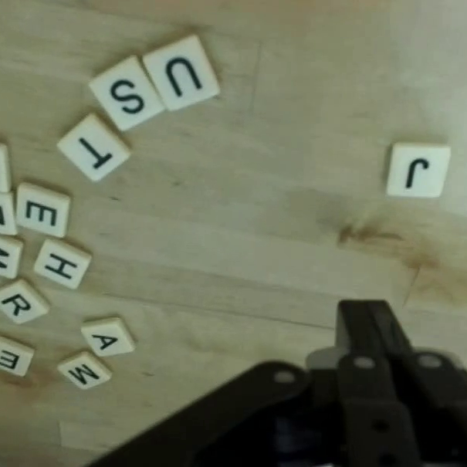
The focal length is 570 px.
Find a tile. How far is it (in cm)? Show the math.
Pixel: (180, 68)
Endpoints: (155, 87), (209, 62)
Span in the image = √((209 − 155)² + (87 − 62)²) = 60 px
True span ≈ 1.9 cm
Distance from the camera = focal length × true span ÷ span in the image = 570 × 1.9 ÷ 60 = 18.1 cm
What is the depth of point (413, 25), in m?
0.166
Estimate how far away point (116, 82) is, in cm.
17.9
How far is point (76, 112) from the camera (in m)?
0.192
